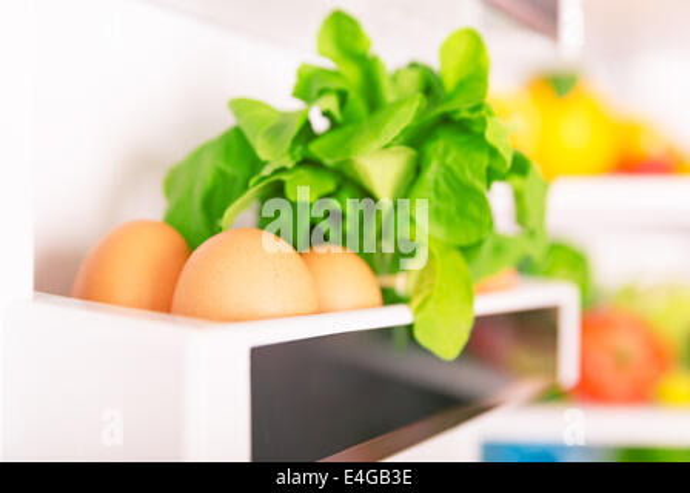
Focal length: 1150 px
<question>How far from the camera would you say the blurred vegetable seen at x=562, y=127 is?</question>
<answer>77.9 centimeters</answer>
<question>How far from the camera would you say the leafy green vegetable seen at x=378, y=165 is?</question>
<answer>48.2 centimeters</answer>
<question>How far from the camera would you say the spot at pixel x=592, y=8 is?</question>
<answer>83.2 centimeters</answer>
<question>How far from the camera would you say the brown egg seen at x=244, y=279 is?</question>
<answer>42.9 centimeters</answer>
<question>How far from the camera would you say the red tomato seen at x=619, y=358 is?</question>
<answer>74.7 centimeters</answer>
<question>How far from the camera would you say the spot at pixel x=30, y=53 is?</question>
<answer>45.7 centimeters</answer>
